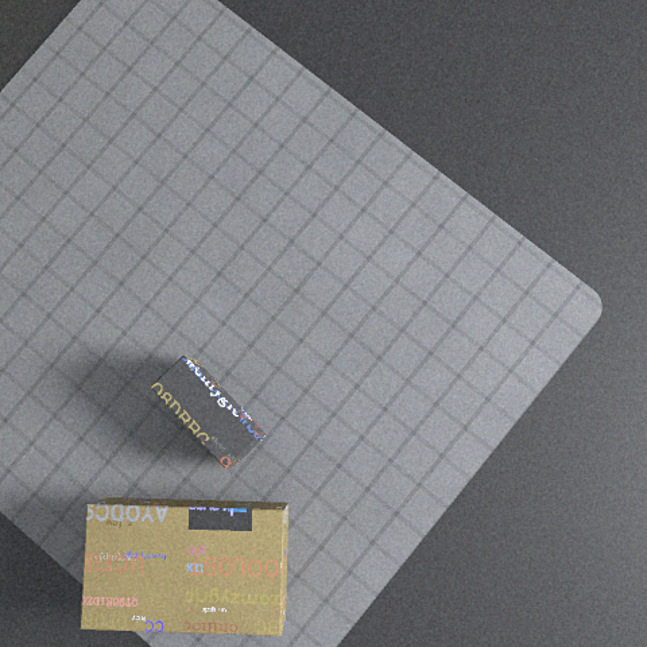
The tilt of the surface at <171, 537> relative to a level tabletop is 0°.
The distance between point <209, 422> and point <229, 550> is 7 cm.
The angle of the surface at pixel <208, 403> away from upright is 90°.
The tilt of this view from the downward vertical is 7°.
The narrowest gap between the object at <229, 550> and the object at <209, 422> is 2 cm.
